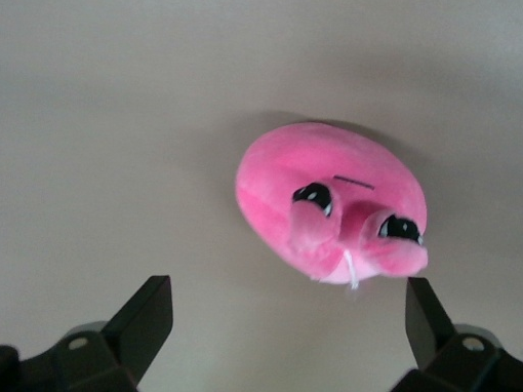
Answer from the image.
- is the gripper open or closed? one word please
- open
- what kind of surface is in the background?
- a plain, pale grey surface
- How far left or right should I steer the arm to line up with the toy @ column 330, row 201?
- 2.3 centimetres right.
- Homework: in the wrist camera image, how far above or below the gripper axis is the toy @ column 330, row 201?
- 1.2 centimetres up.
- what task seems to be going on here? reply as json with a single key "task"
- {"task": "reaching to pick up a pink plush toy"}
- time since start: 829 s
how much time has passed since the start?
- 829 seconds have passed since the start.
